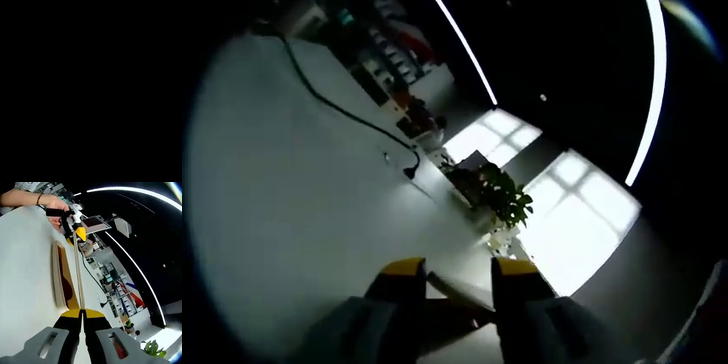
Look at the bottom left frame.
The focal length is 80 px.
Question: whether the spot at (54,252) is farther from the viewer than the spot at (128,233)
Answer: No.

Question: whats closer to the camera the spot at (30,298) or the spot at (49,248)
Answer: The spot at (30,298).

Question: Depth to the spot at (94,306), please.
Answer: 0.36 m.

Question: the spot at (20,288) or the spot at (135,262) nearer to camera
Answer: The spot at (20,288).

